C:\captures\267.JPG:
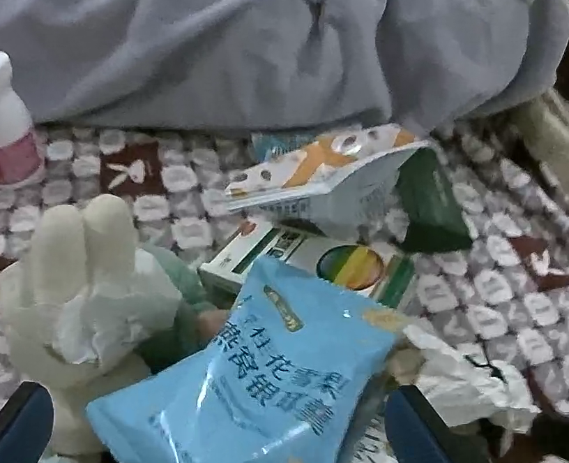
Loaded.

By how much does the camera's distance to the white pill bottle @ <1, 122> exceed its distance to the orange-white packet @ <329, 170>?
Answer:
77 mm
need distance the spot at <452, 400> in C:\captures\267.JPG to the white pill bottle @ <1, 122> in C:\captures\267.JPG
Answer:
332 mm
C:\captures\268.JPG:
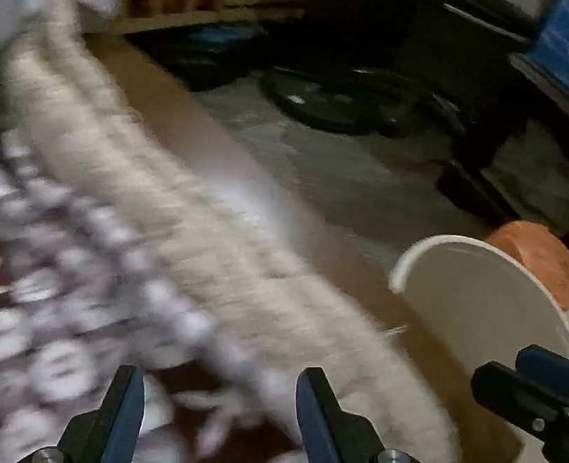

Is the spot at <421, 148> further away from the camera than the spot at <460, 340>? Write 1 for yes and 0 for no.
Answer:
1
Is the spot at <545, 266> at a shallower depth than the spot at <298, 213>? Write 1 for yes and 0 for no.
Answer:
0
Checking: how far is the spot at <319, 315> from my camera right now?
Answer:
183 mm
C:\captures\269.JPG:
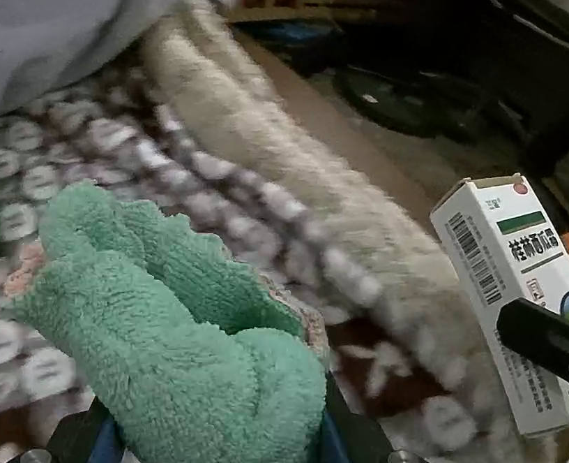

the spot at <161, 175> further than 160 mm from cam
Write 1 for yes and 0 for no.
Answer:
1
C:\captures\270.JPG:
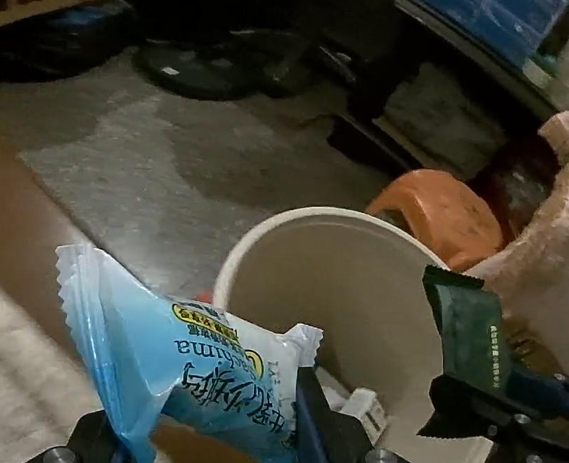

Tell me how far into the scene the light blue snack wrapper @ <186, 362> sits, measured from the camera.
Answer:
84 mm
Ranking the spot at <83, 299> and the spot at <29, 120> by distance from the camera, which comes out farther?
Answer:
the spot at <29, 120>
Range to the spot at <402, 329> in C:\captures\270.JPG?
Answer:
447 mm
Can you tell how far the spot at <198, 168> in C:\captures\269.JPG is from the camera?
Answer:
248 mm
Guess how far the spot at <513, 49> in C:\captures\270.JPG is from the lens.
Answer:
739 mm
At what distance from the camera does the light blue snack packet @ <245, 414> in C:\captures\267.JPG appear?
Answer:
127 mm
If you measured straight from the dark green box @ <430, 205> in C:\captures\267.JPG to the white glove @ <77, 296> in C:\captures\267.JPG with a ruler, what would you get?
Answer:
234 mm
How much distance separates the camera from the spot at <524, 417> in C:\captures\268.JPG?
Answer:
137 mm
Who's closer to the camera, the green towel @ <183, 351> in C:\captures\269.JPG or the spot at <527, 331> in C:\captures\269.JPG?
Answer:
the green towel @ <183, 351> in C:\captures\269.JPG
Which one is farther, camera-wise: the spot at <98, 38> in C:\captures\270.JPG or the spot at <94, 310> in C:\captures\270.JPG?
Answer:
the spot at <98, 38> in C:\captures\270.JPG
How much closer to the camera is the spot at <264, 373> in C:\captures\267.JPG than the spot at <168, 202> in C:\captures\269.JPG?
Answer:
111 mm
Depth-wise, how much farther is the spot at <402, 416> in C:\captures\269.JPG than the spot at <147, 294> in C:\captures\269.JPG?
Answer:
78 mm
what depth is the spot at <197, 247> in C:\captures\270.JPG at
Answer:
780 mm
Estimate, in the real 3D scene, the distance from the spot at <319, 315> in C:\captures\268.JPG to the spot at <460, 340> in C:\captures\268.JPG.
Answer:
399 mm
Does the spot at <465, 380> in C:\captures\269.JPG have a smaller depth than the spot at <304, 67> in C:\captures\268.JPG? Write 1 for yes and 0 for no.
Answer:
1
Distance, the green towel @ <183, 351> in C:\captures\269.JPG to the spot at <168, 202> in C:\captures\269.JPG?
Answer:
183 mm
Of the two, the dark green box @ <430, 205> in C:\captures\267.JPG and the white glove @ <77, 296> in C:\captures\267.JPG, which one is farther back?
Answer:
the dark green box
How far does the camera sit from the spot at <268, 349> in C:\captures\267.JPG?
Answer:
157 mm
